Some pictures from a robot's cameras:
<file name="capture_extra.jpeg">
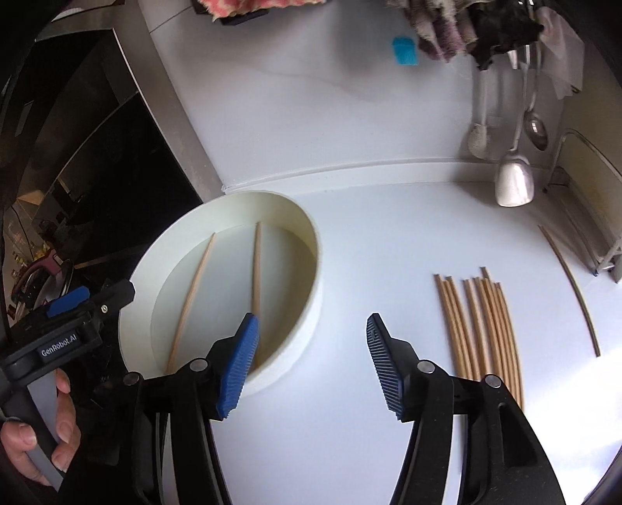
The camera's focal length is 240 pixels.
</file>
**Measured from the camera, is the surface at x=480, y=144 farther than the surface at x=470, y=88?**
Yes.

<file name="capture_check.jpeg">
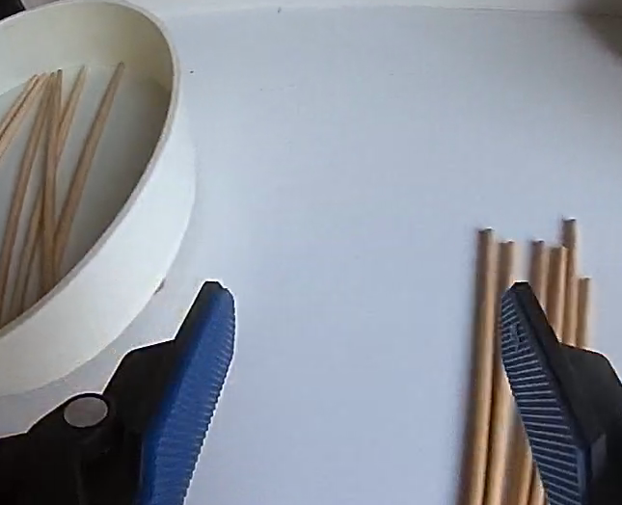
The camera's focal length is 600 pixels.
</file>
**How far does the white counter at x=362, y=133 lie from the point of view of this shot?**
36.6 centimeters.

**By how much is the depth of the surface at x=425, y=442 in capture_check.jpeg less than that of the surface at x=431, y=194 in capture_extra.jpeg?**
9.4 centimeters.

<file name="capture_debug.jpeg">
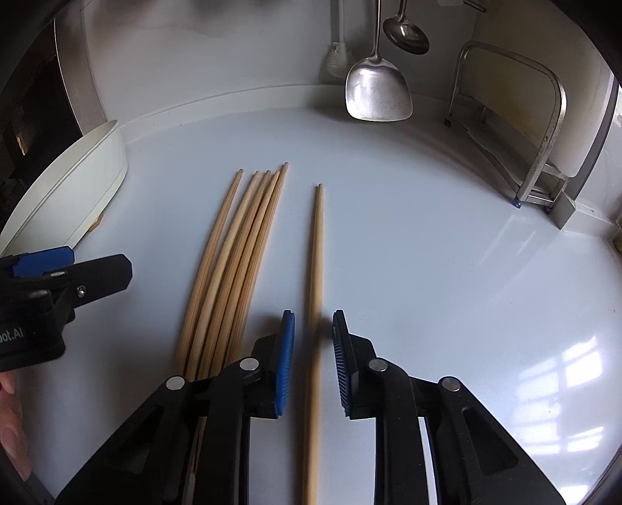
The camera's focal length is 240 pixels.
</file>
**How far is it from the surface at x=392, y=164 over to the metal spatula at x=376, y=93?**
12.3 centimeters.

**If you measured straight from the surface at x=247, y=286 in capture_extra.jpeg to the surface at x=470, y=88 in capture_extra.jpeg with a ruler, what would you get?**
44.9 centimeters.

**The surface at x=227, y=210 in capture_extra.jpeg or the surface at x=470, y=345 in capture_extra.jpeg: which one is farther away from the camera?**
The surface at x=227, y=210 in capture_extra.jpeg.

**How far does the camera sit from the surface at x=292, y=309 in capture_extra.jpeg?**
25.8 centimeters.

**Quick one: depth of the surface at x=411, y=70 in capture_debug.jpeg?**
26.6 centimeters.

